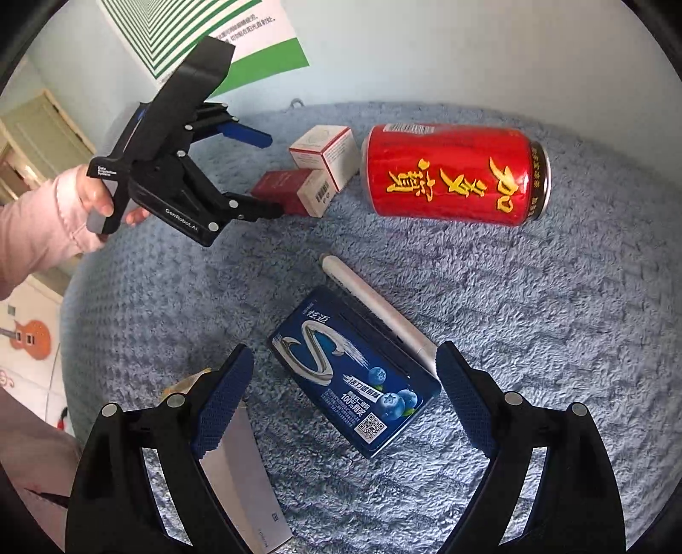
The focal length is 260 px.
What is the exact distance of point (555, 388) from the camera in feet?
0.319

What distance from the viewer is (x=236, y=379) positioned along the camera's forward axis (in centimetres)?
9.3

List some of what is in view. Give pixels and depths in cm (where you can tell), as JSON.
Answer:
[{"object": "carton", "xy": [283, 187], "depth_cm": 19.7}, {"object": "white box", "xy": [325, 151], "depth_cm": 18.0}, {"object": "pink sleeve", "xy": [34, 230]}]

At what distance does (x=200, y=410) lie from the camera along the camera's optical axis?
67 mm

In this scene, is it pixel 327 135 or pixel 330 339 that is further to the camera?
pixel 327 135

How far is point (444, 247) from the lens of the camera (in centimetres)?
15.9

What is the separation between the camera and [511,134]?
0.109m

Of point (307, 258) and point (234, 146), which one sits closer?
point (307, 258)

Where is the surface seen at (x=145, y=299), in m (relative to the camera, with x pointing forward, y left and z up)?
(0.242, 0.232, -0.025)

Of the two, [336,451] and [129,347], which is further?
[129,347]

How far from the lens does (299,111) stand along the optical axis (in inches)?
13.30

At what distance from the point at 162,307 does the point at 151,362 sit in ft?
0.194

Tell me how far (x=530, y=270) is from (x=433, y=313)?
0.070 metres

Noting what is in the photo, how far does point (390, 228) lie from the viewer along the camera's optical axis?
18.1 cm

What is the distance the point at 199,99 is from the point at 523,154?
17.9 centimetres

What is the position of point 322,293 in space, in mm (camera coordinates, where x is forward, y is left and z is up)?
(150, 12, -9)

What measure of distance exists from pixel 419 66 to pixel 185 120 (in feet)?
0.849

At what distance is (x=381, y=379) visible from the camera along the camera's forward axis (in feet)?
0.382
